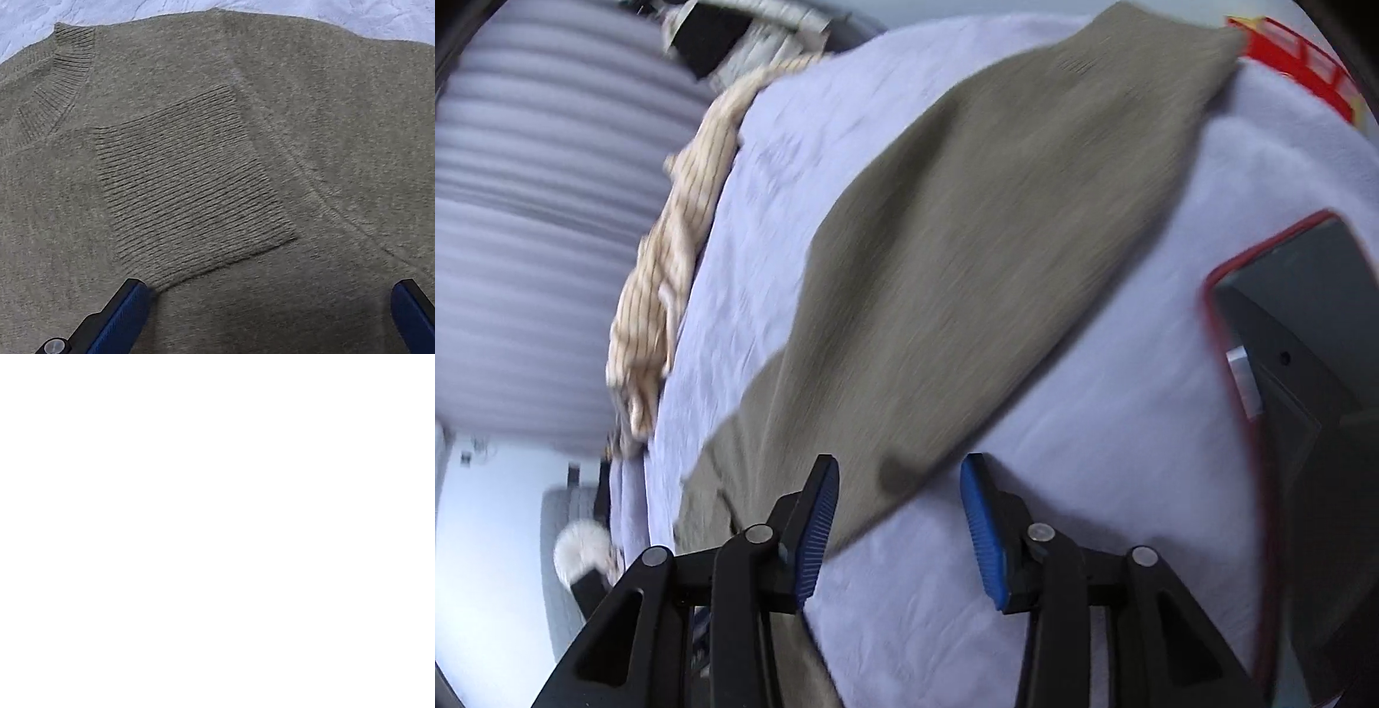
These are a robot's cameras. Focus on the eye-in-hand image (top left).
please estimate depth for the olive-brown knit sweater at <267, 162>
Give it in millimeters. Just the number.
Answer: 137
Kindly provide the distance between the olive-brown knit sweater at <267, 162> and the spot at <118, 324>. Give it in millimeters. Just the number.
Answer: 91
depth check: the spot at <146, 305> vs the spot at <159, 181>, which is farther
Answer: spot at <159, 181>
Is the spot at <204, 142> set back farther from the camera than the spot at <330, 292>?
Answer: yes
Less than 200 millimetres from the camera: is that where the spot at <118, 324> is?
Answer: yes
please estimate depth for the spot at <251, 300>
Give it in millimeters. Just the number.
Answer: 116
